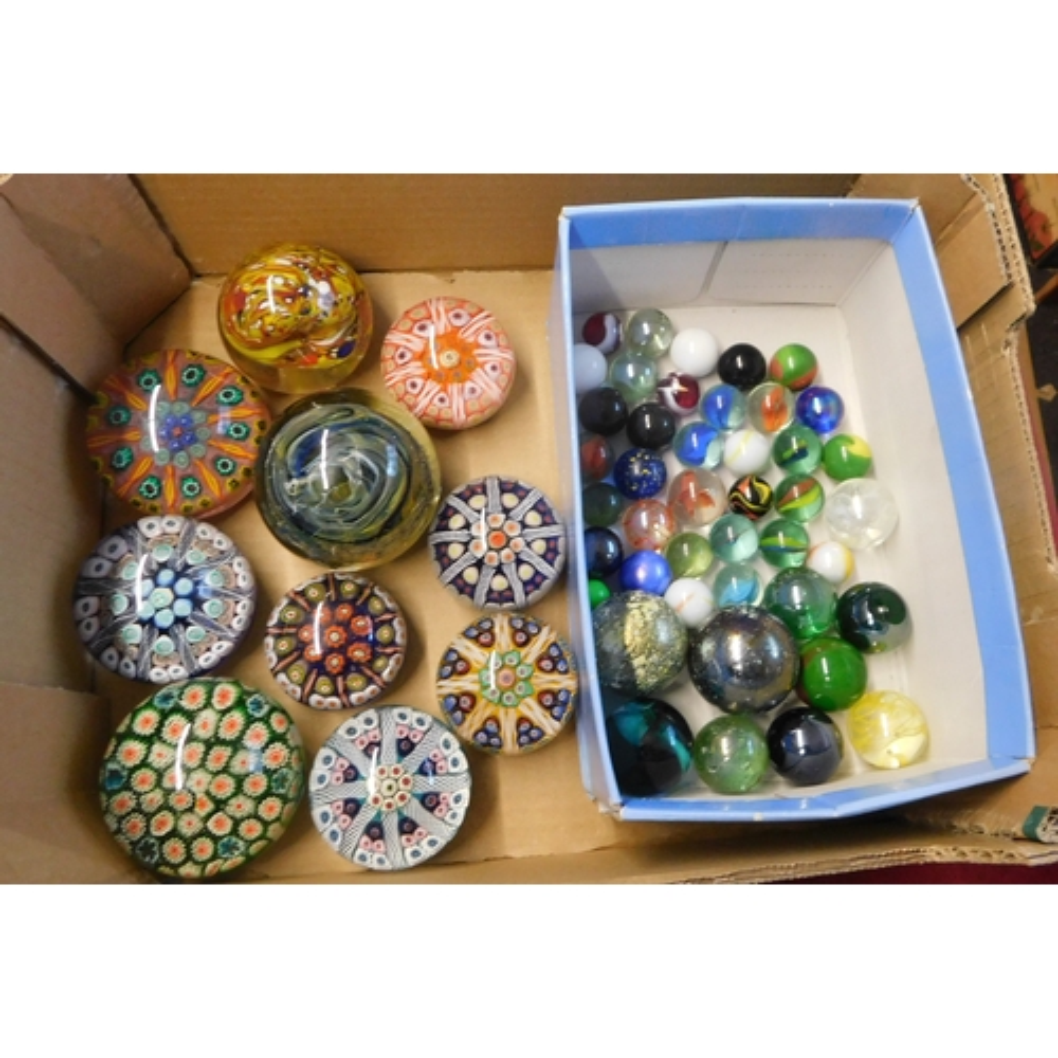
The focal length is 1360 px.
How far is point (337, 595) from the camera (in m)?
0.434
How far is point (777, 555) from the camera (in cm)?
45.0
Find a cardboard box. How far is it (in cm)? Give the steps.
Position in the image: (913, 445)
Edges: (743, 199), (929, 796)
Span in the image = √((929 - 743)² + (796 - 199)²) = 625 px
Physical span ≈ 20.0 cm
Depth = focal length · physical span / span in the image = 1360 · 20.0 / 625 = 43.5 cm
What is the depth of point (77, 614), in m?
0.426
